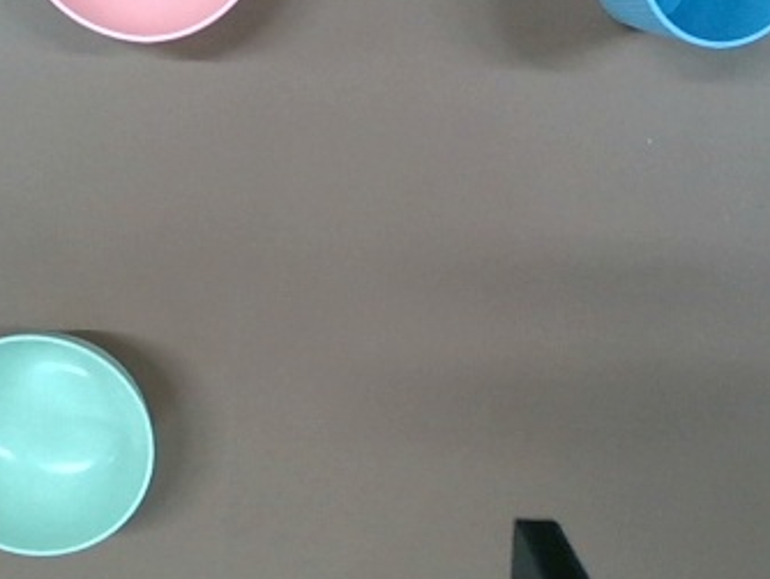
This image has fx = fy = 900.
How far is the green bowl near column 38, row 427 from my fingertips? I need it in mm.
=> Looks like 432 millimeters.
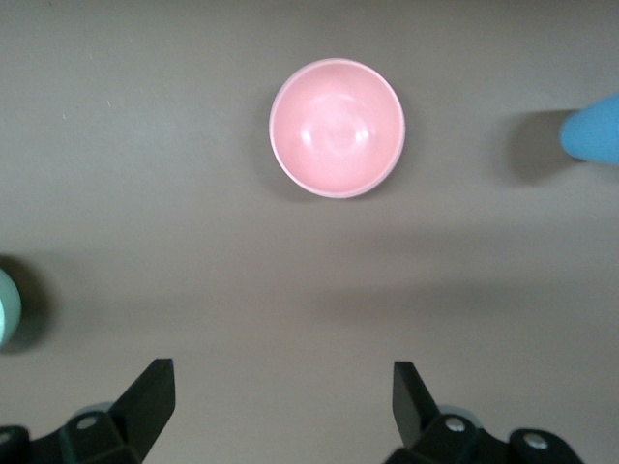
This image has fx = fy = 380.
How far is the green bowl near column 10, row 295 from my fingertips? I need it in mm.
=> Looks like 445 millimeters.
